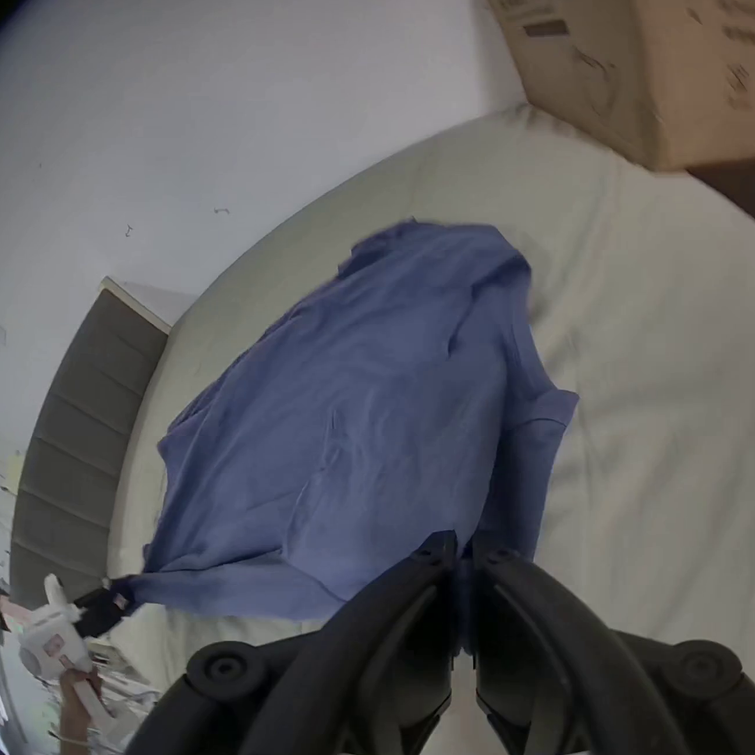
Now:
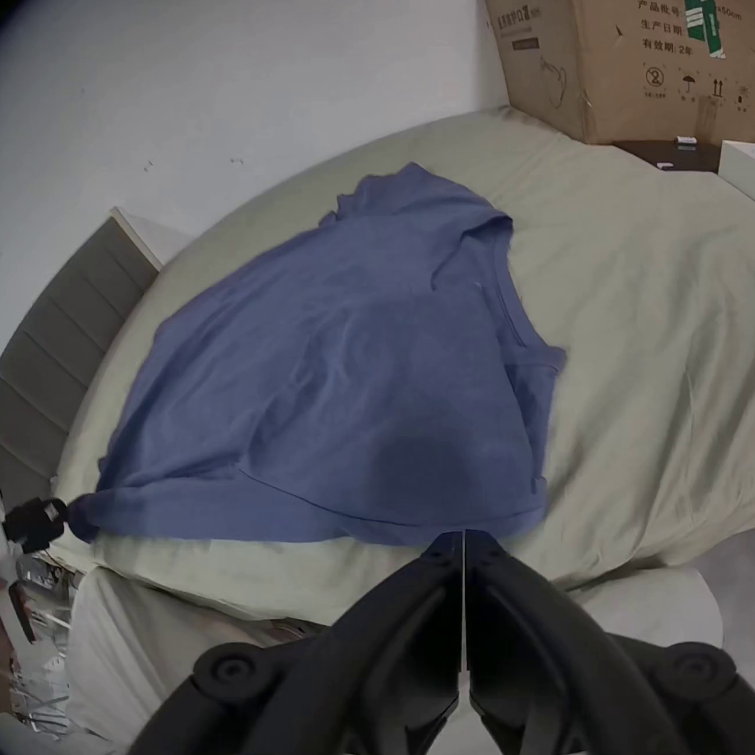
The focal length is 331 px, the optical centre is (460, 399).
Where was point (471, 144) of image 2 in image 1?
[499, 178]
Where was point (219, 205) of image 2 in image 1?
[218, 259]
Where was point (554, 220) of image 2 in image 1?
[652, 369]
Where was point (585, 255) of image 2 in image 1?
[699, 451]
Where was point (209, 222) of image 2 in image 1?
[211, 277]
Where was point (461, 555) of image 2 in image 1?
on the gripper
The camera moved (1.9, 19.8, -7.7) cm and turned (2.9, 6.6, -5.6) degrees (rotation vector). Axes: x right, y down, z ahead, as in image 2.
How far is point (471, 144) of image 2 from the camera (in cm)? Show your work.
In image 1: (499, 178)
Lens distortion: too large to triangulate
Depth ≈ 54.3 cm
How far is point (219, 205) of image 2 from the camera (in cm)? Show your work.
In image 1: (218, 259)
Lens distortion: too large to triangulate
Depth ≈ 87.6 cm
